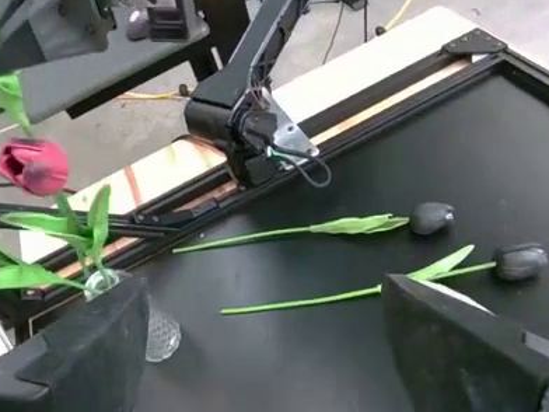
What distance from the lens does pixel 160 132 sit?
202.9 cm

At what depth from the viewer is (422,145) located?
1.983ft

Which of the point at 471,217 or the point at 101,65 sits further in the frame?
the point at 101,65

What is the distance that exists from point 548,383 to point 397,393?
40.1 centimetres

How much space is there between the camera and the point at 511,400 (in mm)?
67

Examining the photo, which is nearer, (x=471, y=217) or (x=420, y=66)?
(x=471, y=217)

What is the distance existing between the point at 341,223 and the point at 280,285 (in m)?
0.102

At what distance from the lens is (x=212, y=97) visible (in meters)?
0.510

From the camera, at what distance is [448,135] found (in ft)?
1.982

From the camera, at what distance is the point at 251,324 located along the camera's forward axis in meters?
0.499

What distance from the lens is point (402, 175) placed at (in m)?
0.579

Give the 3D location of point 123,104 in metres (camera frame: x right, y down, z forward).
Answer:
(-0.762, -0.514, 2.248)

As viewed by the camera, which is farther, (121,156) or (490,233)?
(121,156)

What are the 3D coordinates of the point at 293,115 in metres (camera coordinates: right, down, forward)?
(0.027, -0.134, 0.682)

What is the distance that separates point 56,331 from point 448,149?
0.585 m

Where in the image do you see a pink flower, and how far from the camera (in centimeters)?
(34, 164), 24.9 centimeters

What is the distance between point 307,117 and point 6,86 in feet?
1.545

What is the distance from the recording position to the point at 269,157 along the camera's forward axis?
59.0cm
